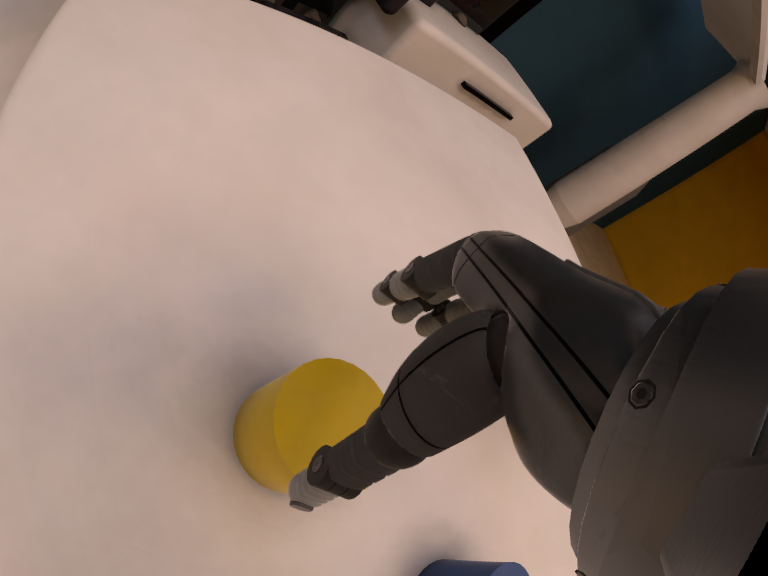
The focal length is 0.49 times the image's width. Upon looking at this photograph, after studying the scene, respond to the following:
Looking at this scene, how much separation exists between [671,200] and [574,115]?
3.407 m

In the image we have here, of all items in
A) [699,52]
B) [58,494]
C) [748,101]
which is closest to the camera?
[58,494]

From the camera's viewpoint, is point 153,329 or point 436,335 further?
point 153,329

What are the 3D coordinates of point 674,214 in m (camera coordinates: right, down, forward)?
(4.229, -1.070, 4.334)

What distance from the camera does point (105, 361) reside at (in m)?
0.160

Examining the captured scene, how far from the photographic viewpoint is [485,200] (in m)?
0.551

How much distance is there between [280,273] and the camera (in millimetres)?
261

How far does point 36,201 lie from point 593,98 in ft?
9.871

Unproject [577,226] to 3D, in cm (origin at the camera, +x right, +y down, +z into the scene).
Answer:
(130.7, -41.6, 231.8)

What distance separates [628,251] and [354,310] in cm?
594.7

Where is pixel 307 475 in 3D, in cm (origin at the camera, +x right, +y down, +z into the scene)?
(-2.4, 5.9, 10.8)

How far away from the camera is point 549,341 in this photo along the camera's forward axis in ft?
0.201

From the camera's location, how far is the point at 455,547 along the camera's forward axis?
0.248 metres

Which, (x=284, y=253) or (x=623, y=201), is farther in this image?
(x=623, y=201)

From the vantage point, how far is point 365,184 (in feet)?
1.216

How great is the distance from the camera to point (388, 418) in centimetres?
8.7

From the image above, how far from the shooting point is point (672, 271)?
4.385m

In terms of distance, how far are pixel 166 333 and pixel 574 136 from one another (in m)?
3.247

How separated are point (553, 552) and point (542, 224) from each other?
0.575 metres

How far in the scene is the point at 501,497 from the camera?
0.997ft

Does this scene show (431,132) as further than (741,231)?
No

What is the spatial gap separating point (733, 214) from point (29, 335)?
624.2cm

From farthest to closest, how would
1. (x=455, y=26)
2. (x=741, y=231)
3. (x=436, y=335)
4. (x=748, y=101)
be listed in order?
(x=741, y=231) → (x=748, y=101) → (x=455, y=26) → (x=436, y=335)
